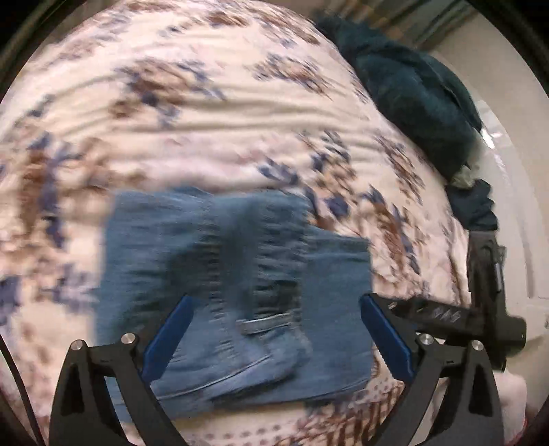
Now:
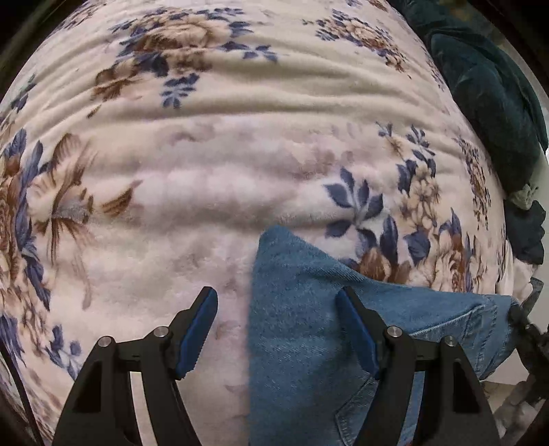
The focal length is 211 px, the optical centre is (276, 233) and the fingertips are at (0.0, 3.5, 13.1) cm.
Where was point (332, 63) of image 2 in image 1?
[262, 97]
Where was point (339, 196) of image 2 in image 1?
[266, 172]
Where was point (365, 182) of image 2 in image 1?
[283, 165]
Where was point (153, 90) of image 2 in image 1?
[151, 116]
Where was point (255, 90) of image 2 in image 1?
[212, 117]
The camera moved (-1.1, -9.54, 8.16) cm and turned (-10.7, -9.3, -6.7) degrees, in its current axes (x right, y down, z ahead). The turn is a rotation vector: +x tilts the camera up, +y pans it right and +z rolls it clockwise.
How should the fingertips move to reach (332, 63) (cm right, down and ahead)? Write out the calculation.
Match in image 1: (262, 97)
Lens distortion: too large to triangulate
Estimated depth ≈ 17.6 cm
Right of the camera ≈ 6.4 cm
Down from the camera ≈ -19.4 cm
From the fingertips = (right, down, depth) - fingertips = (6.4, -19.4, 17.6) - (0.0, 3.5, 13.1) = (6.4, -22.9, 4.5) cm
Between the fingers? no
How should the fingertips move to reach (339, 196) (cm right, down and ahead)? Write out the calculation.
Match in image 1: (266, 172)
Lens distortion: small
Without the rotation = (266, 172) rotated by (10.7, 9.3, 6.7) degrees = (311, 127)
Shift in y = 127 - 196 = -69 px
Pixels from centre = 127 - 233 = -106 px
Depth = (focal length · move down - pixels from centre · move ahead) / shift = (211 · (-9.54) - (-106) · 8.16) / (-69) = (-2012.94 - (-864.96)) / (-69) = -1147.98 / (-69) = 16.6 cm
Right of the camera ≈ 5.1 cm
Down from the camera ≈ -3.1 cm
From the fingertips = (right, down, depth) - fingertips = (5.1, -3.1, 16.6) - (0.0, 3.5, 13.1) = (5.1, -6.6, 3.5) cm
Between the fingers? no
